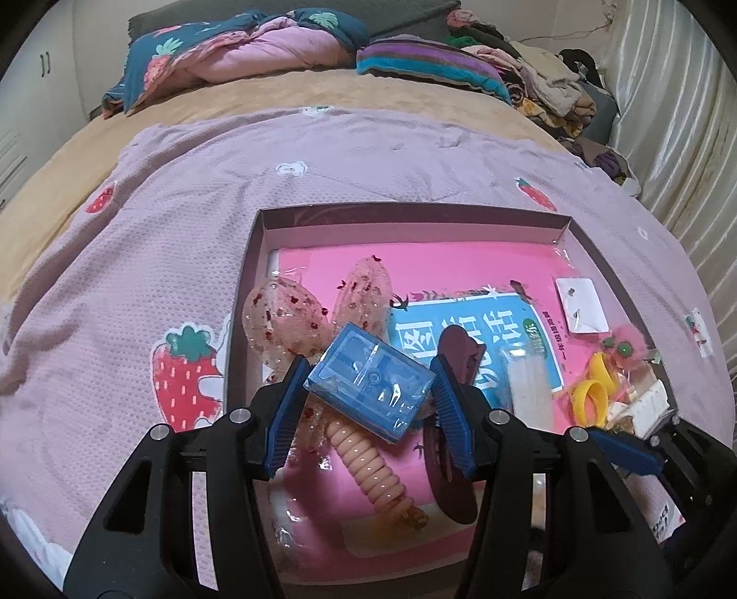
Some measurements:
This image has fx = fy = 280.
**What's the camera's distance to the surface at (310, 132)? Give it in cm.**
The z-distance from the camera to the surface at (310, 132) is 33.8cm.

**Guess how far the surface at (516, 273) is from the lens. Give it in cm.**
The camera sees the surface at (516, 273) at a depth of 22.1cm.

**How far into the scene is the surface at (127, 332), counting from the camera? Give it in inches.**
From the lens, the surface at (127, 332) is about 5.6in away.

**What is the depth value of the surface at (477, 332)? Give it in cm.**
The surface at (477, 332) has a depth from the camera of 17.8cm.

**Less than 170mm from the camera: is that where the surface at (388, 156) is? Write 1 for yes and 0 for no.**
0

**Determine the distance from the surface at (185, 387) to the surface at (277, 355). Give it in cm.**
distance from the surface at (185, 387) to the surface at (277, 355) is roughly 6.9cm

